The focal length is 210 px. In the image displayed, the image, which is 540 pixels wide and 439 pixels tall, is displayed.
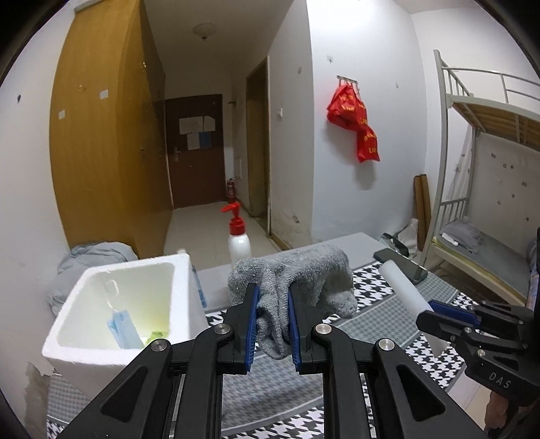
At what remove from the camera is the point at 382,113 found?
54.44 inches

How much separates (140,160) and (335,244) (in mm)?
1777

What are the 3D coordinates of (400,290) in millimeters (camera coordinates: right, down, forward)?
(120, 51, 161)

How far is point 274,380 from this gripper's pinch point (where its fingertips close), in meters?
0.214

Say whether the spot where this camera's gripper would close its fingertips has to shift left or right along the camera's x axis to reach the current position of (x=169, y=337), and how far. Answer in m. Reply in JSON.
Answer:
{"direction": "left", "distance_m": 0.085}

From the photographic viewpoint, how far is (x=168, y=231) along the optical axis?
2643 mm

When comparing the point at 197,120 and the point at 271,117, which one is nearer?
the point at 271,117

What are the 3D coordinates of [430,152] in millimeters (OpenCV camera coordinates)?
(1833, -953, 1744)

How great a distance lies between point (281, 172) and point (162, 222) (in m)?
1.608

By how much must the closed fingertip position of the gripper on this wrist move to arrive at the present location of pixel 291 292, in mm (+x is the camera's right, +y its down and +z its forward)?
(11, -3, -18)

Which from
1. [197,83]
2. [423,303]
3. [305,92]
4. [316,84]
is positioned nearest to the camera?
[423,303]

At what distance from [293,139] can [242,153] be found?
1.596m

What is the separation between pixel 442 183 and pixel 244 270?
4.886 ft

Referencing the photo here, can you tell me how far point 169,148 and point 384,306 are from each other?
3.836 metres

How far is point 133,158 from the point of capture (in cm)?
129.1

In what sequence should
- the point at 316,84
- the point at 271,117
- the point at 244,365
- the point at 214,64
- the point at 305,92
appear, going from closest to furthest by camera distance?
the point at 244,365
the point at 316,84
the point at 305,92
the point at 271,117
the point at 214,64

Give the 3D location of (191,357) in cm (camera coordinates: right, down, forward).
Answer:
(-2.9, 4.5, 6.2)

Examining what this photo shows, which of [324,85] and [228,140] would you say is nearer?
[324,85]

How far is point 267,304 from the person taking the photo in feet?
0.367

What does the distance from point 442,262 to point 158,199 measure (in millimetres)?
3218

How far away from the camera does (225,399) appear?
0.713 feet

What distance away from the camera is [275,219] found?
7.256ft

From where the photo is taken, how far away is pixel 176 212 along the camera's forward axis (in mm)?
3378

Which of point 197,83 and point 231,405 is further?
point 197,83

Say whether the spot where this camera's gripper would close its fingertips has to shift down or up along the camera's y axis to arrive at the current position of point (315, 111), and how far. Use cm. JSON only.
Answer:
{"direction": "up", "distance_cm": 86.2}

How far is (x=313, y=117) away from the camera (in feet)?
4.008

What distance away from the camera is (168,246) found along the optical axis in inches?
88.97
